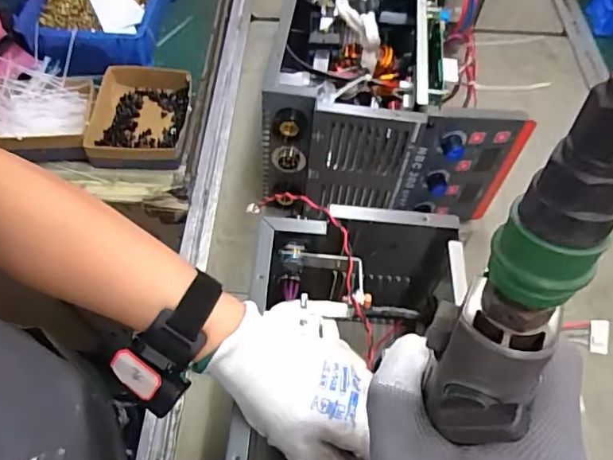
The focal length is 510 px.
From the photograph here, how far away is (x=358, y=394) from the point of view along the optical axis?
1.154 feet

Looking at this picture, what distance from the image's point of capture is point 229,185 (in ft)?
2.381

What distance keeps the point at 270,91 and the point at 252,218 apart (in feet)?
0.616

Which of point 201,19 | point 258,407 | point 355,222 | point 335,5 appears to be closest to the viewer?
point 258,407

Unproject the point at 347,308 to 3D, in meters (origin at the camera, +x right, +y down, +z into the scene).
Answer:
(0.037, 0.073, 0.467)

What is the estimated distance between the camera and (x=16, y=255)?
0.977 ft

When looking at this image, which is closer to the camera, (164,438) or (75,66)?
(164,438)

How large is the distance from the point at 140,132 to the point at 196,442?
468 millimetres

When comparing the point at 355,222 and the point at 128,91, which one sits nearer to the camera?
the point at 355,222

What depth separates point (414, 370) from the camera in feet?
0.689

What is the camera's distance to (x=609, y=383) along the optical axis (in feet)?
2.010

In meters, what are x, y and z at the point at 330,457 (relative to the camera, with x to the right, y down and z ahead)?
(0.016, 0.161, 0.351)

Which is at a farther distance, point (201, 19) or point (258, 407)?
point (201, 19)

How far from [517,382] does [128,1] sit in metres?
1.014

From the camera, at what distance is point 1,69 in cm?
74.6

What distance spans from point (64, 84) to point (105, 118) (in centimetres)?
8.1

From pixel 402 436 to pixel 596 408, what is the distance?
51.7 cm

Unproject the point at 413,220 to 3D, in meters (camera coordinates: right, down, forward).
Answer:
(0.097, -0.008, 0.473)

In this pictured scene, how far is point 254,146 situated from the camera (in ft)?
2.535

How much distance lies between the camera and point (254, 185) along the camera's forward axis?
2.314 ft

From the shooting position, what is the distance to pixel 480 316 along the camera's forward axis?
165mm

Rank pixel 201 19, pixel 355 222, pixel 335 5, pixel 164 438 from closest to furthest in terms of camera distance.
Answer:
1. pixel 355 222
2. pixel 164 438
3. pixel 335 5
4. pixel 201 19

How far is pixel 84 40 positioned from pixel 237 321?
25.75 inches
